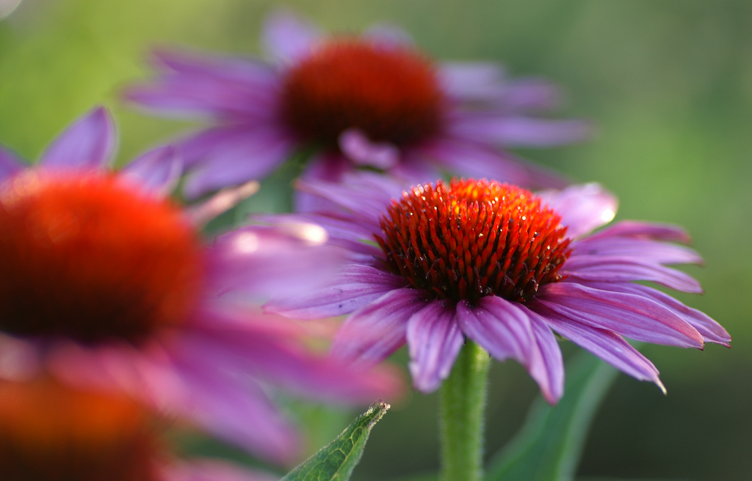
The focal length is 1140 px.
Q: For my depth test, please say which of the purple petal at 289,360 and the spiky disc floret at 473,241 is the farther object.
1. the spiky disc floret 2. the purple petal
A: 1
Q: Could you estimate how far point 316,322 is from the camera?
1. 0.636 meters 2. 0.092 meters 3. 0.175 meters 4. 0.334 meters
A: 3
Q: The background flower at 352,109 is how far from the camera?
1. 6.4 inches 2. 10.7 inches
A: 2
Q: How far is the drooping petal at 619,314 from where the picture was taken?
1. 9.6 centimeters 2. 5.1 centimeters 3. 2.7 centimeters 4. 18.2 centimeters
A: 4
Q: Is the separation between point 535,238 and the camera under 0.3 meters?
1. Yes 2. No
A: 1
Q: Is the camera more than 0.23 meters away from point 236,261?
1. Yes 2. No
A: 2
